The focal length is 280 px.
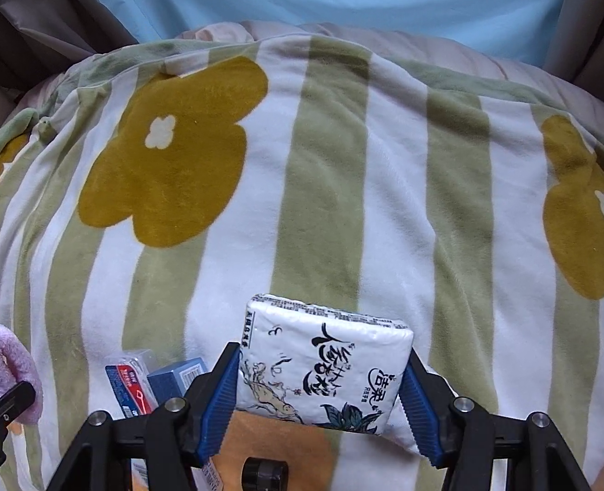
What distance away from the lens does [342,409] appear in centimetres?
9.0

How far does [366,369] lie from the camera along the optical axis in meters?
0.090

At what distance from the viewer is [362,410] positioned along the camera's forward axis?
8.9 cm

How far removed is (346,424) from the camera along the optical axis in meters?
0.089

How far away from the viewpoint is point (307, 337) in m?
0.092

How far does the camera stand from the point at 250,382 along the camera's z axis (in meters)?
0.092

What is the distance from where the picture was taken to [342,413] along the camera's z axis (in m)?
0.090

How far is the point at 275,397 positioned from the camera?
0.300 ft

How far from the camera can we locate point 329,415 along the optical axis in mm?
90
